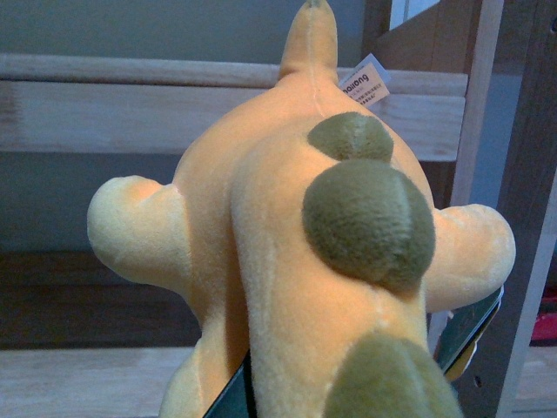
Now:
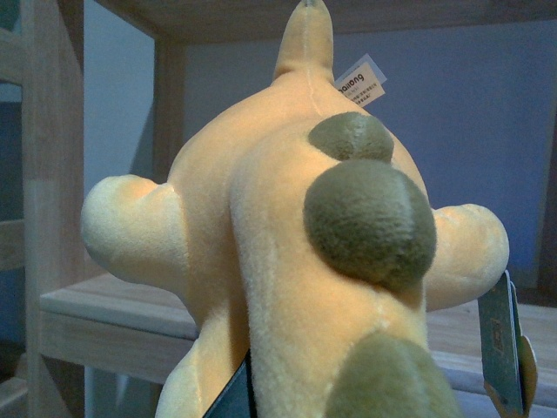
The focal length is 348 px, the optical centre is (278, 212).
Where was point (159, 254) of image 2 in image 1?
moved
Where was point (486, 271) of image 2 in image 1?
moved
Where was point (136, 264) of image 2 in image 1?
moved
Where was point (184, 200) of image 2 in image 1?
moved
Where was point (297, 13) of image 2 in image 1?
moved
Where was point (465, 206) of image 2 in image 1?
moved
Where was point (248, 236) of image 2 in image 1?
moved
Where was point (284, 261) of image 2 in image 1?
moved
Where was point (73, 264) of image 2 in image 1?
out of view
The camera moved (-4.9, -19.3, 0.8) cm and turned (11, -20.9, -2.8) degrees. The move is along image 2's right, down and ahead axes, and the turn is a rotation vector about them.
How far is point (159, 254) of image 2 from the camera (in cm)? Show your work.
Same point in image 1: it moved, so can't triangulate
Depth ≈ 12.6 cm
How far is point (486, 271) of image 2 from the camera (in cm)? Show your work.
Same point in image 1: it moved, so can't triangulate
Depth ≈ 14.4 cm
